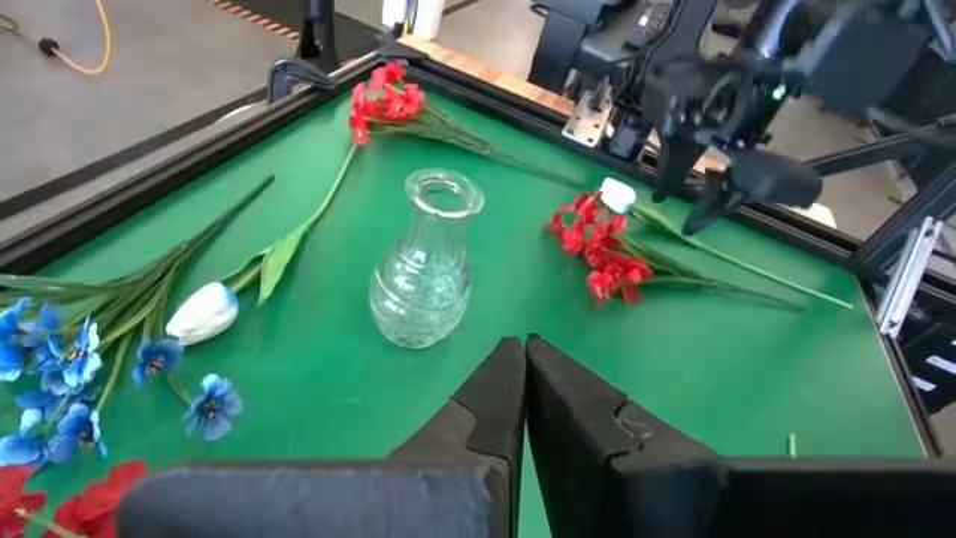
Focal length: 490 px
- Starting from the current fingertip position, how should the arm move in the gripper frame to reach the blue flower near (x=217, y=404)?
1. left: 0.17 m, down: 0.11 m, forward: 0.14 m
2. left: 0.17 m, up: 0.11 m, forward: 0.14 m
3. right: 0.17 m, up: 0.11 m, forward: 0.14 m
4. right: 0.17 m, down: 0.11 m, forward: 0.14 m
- 1.
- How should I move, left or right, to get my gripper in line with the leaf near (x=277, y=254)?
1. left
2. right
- 1.
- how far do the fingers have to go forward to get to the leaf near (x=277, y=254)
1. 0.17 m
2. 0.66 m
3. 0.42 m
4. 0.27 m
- 4.
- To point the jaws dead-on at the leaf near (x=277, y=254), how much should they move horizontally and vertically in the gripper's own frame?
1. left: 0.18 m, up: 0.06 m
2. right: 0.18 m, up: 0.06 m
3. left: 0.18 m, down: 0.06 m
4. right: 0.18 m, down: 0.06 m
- 3.
